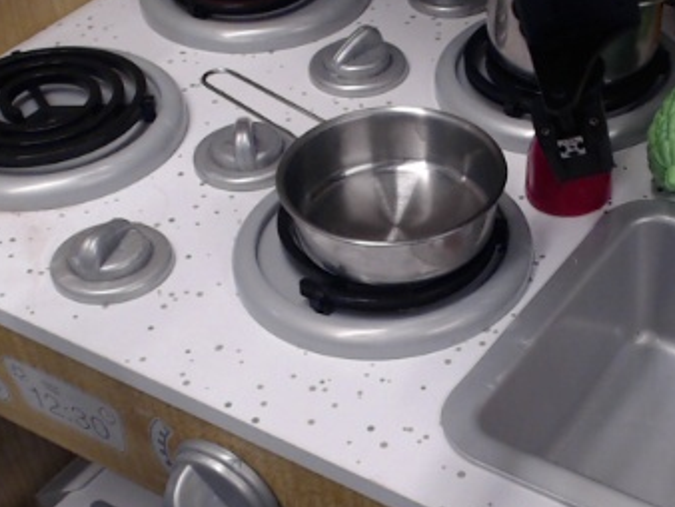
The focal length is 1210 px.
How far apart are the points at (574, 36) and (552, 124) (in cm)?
3.6
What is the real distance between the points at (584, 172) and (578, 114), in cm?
4.5
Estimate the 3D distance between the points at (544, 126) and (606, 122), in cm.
2.6
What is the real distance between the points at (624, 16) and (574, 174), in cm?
7.5
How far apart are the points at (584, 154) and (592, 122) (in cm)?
2.9
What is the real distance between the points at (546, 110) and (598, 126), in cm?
2.2
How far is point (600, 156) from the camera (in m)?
0.525
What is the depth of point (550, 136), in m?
0.501
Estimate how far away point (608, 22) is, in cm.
48.7
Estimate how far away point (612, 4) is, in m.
0.479
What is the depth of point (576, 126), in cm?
49.0
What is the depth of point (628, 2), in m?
0.479
